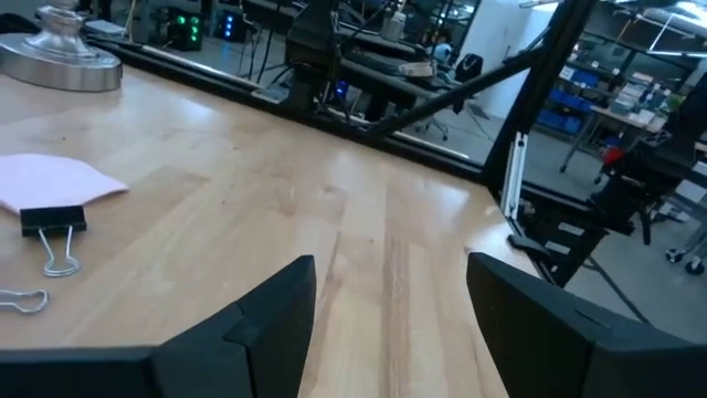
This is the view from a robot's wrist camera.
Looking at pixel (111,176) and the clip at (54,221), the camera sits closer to the clip at (54,221).
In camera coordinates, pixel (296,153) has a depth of 49.0 cm.
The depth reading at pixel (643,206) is 61.1 cm.
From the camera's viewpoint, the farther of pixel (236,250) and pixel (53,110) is pixel (53,110).
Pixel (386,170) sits 53.7 cm from the camera.
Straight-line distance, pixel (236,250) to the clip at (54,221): 11.7 cm.
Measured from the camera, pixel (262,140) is 49.2 cm away.
